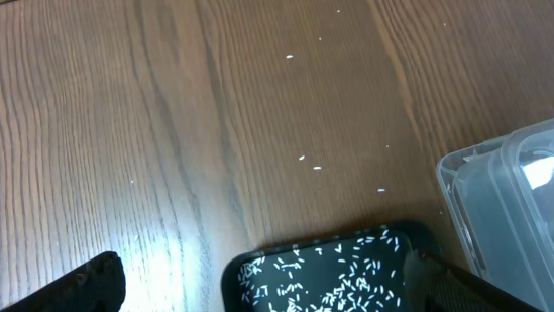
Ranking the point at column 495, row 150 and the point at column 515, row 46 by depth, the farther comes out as the point at column 515, row 46.
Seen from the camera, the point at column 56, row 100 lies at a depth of 357 millimeters.
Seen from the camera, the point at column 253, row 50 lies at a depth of 365 millimeters.
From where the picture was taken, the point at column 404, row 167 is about 337 millimeters away.
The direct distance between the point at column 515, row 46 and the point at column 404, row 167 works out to 185 millimeters.
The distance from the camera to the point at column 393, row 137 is 344 millimeters.
